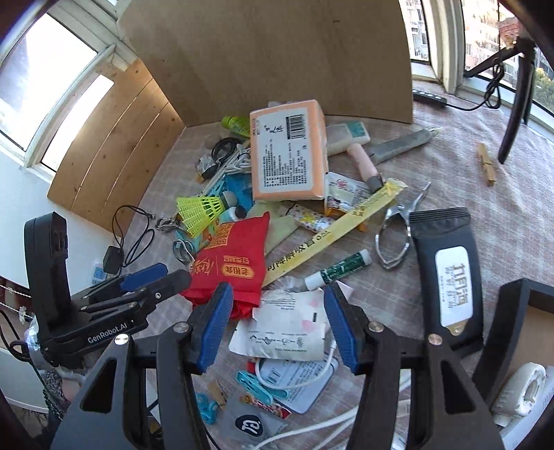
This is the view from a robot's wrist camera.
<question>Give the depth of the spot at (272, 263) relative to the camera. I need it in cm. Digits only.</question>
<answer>25</answer>
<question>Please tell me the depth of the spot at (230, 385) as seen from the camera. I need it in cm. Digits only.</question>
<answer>21</answer>
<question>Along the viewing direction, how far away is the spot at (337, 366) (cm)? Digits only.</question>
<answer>17</answer>
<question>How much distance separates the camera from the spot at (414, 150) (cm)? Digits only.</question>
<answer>21</answer>
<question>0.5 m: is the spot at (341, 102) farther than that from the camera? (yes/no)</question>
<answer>no</answer>
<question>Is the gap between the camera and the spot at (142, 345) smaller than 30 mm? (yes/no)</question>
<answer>no</answer>
